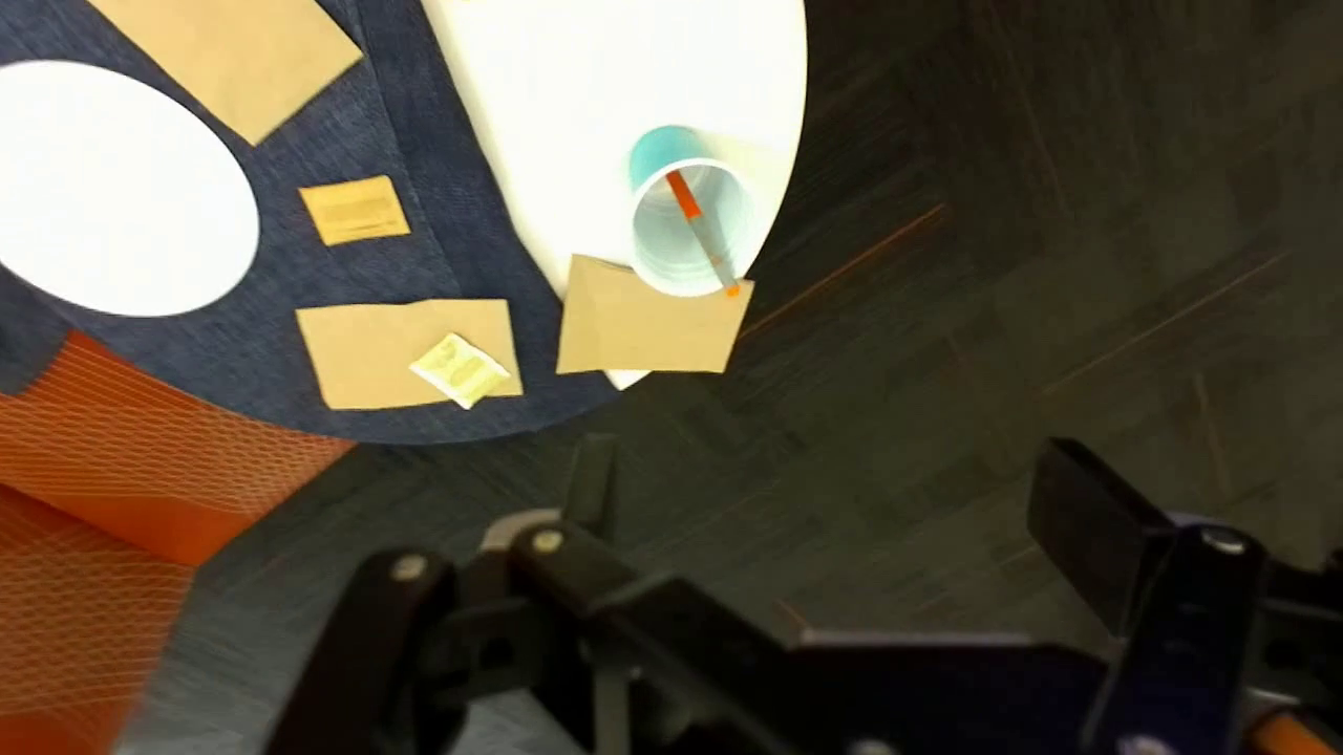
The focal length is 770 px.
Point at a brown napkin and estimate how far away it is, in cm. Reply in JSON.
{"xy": [636, 328], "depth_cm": 68.0}
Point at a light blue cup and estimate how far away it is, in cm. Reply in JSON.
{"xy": [668, 263], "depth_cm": 54.2}
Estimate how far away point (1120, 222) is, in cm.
161.8
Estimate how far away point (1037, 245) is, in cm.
161.9
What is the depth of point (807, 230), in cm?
150.1
